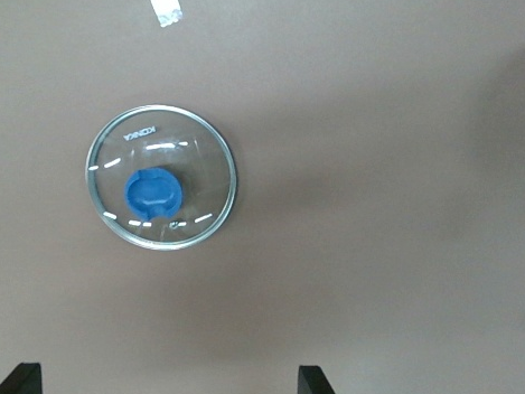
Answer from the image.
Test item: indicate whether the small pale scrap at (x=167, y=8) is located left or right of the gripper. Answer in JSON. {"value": "left"}
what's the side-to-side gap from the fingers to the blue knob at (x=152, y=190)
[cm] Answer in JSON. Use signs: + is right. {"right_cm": -4}
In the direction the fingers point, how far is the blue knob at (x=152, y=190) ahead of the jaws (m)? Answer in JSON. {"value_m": 0.29}
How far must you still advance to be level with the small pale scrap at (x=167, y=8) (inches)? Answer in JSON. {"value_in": 11}
